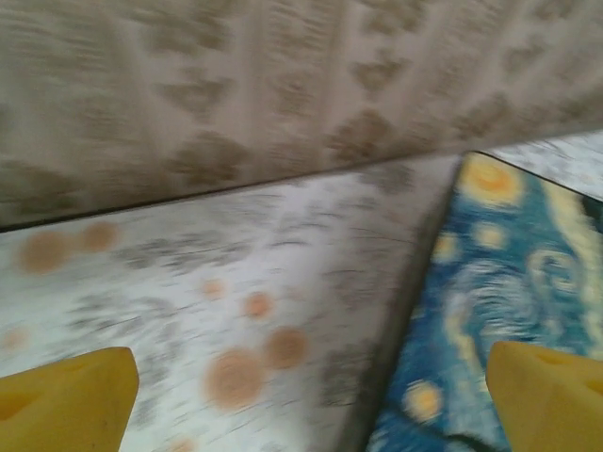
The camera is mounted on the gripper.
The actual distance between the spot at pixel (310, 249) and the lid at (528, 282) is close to 16.0cm.
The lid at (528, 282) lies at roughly 21.9cm from the camera.
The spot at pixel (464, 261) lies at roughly 22.2cm from the camera.
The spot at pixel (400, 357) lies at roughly 19.0cm from the camera.
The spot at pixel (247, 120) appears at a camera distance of 29.1cm.
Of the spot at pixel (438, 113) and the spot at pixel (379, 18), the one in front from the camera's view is the spot at pixel (379, 18).
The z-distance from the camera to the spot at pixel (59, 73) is 21.7cm.
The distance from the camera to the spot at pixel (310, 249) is 31.2cm.
